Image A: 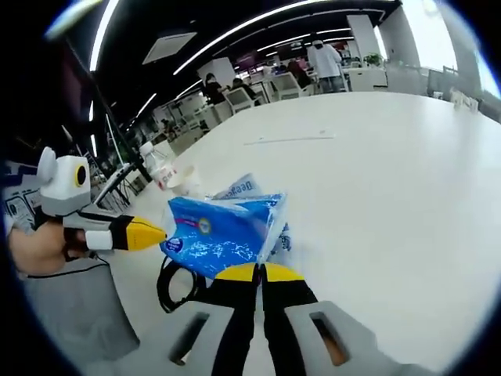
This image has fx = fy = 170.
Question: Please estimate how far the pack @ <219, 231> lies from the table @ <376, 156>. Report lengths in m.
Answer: About 0.307 m.

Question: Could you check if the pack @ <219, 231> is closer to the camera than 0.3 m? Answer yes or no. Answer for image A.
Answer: Yes.

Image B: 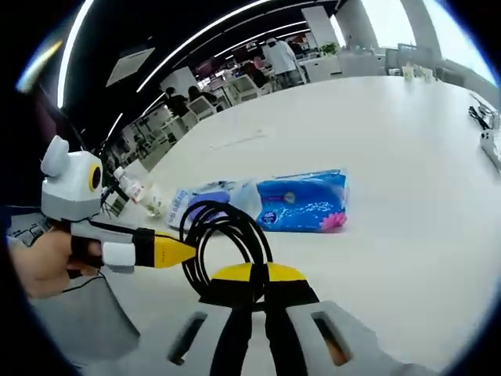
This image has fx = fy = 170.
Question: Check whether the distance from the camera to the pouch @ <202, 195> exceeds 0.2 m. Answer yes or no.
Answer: Yes.

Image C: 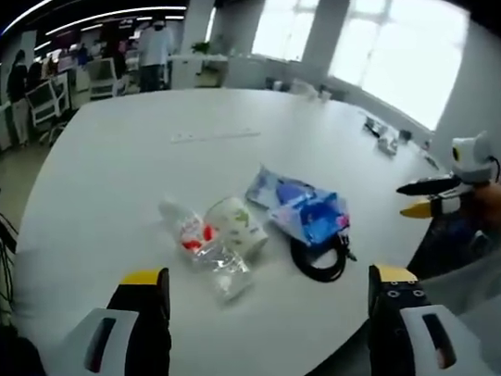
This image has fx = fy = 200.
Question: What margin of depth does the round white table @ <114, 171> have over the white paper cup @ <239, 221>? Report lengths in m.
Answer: About 0.111 m.

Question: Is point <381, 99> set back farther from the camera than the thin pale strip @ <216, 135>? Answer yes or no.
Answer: Yes.

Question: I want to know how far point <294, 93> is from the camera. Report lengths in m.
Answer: About 1.973 m.

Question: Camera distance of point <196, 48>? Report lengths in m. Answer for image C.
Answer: About 2.785 m.

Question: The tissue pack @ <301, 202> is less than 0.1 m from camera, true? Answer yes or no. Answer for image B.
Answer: No.

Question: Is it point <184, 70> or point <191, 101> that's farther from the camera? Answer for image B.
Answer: Point <184, 70>.

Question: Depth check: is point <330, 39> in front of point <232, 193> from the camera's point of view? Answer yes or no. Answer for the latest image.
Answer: No.

